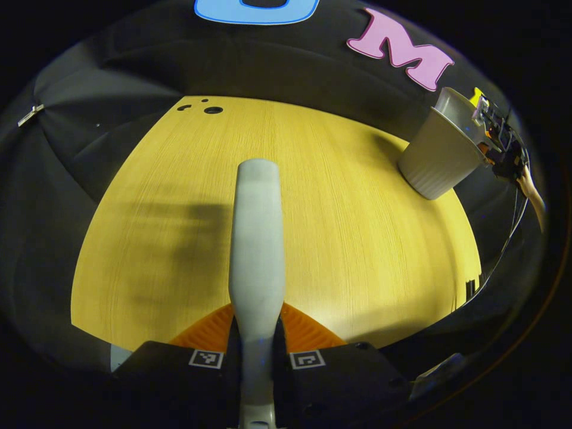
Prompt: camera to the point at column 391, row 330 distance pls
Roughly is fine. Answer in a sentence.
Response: The distance between the lens and the point at column 391, row 330 is 9in.

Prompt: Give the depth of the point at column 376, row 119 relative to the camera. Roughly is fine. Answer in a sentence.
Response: Seen from the camera, the point at column 376, row 119 lies at a depth of 22in.

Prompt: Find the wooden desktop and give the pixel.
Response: column 350, row 226

